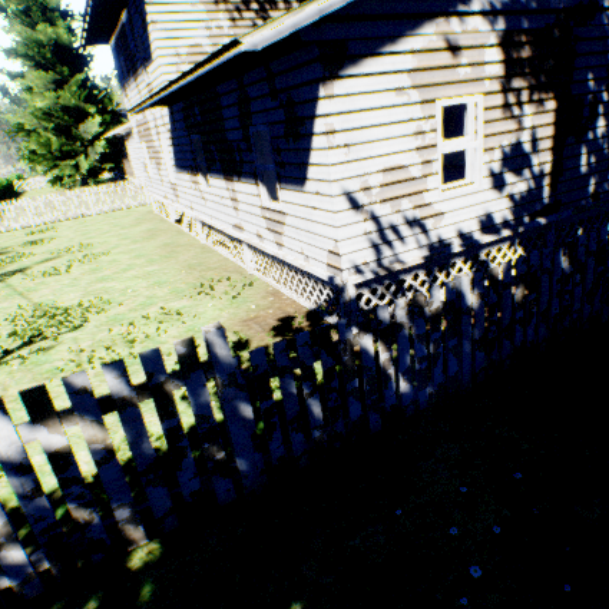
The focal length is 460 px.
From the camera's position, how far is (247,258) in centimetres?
1198

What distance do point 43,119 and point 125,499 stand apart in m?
42.1

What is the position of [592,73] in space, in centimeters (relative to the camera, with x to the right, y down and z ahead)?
(566, -452, 869)

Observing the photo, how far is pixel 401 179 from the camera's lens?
7418mm

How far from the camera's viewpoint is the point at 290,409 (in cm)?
475

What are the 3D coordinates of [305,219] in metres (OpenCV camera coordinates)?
(0.04, -1.49, 8.07)

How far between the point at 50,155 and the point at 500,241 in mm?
39956

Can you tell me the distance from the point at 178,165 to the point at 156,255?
10.8 feet

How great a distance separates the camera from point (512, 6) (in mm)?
7439

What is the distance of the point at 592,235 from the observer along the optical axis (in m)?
6.24

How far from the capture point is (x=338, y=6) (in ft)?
18.6

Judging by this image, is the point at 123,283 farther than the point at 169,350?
Yes

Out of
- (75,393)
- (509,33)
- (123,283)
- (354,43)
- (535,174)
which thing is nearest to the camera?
(75,393)

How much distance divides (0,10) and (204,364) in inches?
2183

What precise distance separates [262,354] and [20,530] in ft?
10.6

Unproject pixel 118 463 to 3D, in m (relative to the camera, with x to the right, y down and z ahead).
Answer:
(-1.61, 1.38, 4.08)

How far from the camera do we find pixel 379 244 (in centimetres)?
757

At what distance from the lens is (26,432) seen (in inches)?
147

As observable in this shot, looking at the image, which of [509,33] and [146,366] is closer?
[146,366]

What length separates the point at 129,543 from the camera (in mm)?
4349

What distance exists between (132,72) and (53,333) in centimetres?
1338

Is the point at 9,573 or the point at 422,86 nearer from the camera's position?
the point at 9,573

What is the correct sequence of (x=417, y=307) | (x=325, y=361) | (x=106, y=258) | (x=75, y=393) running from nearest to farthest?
(x=75, y=393) → (x=325, y=361) → (x=417, y=307) → (x=106, y=258)
